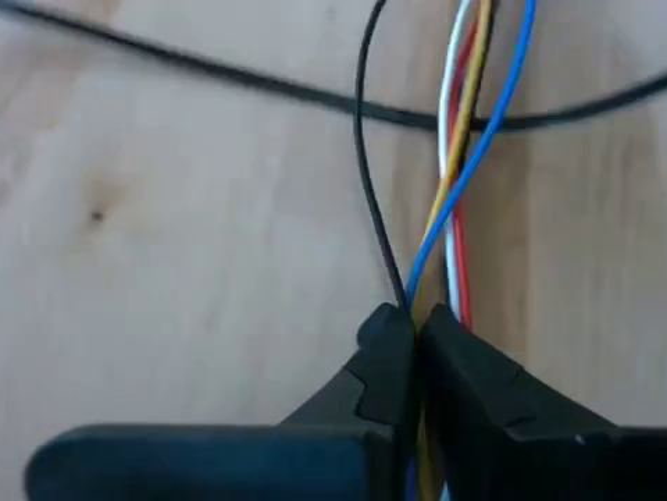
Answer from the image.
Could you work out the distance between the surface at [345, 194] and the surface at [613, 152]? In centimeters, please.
7.3 cm.
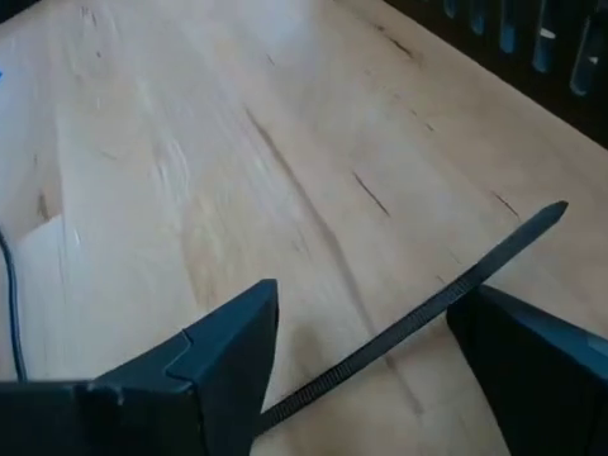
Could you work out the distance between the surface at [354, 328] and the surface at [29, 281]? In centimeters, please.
12.9 cm.
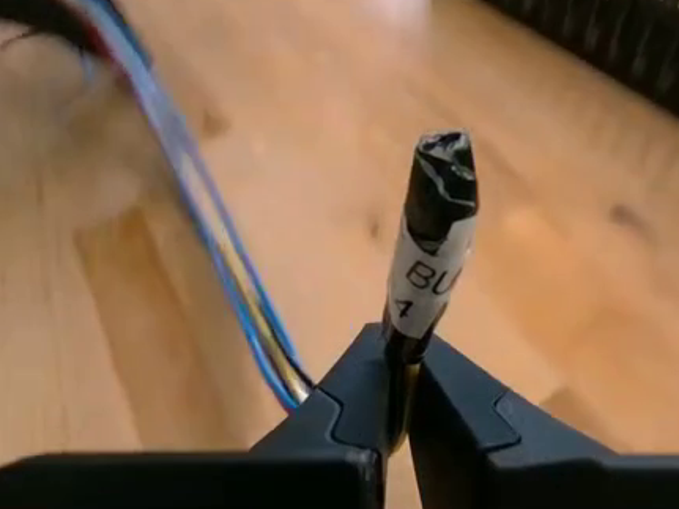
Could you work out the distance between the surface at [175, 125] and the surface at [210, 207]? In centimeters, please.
6.2 cm.
